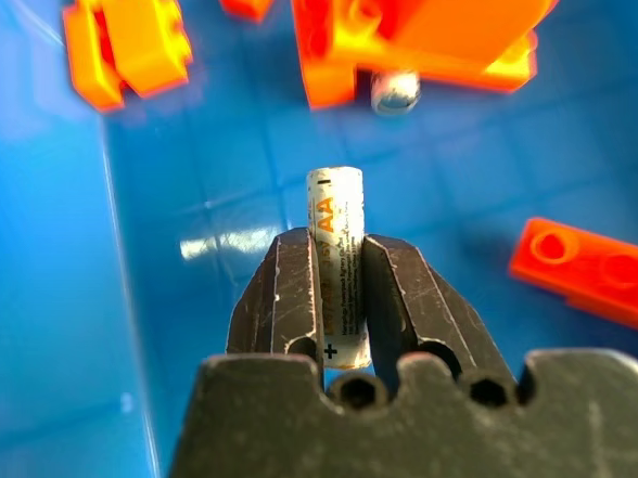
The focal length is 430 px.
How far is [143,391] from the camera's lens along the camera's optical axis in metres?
0.116

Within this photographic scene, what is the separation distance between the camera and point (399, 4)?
0.104 metres

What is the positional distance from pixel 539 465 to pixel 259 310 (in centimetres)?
4.4

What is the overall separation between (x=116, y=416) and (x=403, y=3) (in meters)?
0.122

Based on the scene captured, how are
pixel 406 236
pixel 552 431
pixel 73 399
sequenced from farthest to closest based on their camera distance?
pixel 406 236
pixel 73 399
pixel 552 431

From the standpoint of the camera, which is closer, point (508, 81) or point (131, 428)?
point (131, 428)

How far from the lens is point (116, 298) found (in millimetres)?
120

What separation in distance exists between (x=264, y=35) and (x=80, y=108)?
0.210ft

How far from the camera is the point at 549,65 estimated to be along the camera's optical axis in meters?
0.132

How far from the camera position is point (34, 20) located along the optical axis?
0.122m

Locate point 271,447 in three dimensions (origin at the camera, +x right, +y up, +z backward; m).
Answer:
(-0.005, -0.024, -0.048)

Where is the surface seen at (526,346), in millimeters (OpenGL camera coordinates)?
(55, -28, -114)

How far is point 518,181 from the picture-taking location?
125 mm

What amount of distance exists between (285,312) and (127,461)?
0.216ft

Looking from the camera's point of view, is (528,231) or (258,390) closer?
(258,390)

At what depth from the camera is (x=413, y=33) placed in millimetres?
106

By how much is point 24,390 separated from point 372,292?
73mm

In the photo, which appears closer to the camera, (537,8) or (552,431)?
(552,431)

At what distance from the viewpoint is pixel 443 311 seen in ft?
0.236

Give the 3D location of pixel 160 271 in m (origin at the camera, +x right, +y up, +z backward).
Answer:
(-0.048, -0.010, -0.127)

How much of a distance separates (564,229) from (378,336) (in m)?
0.054

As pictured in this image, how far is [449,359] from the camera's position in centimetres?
6.6

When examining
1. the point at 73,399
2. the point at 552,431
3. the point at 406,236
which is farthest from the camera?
the point at 406,236
